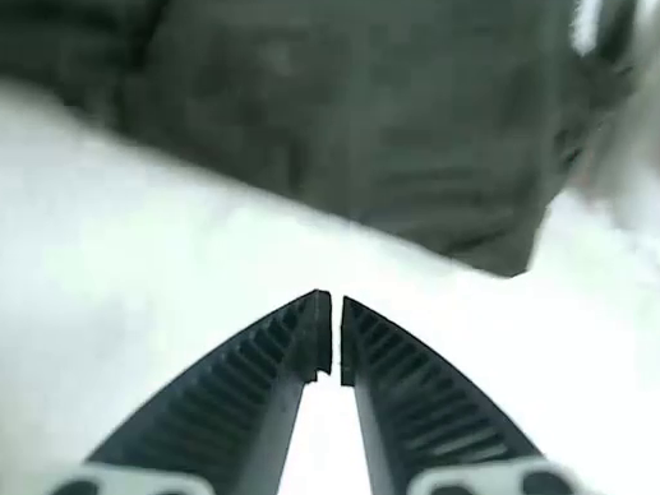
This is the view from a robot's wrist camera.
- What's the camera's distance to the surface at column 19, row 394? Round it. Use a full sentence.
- The picture puts the surface at column 19, row 394 at a depth of 18 cm.
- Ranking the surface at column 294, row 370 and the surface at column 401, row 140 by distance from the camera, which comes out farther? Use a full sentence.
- Measured from the camera, the farther of the surface at column 294, row 370 and the surface at column 401, row 140 is the surface at column 401, row 140.
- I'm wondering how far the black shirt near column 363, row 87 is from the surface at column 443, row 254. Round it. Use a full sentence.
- The distance from the surface at column 443, row 254 to the black shirt near column 363, row 87 is 6 cm.
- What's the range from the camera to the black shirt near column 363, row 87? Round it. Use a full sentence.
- The range from the camera to the black shirt near column 363, row 87 is 19 cm.
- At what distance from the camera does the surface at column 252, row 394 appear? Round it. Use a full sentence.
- The surface at column 252, row 394 sits 10 cm from the camera.
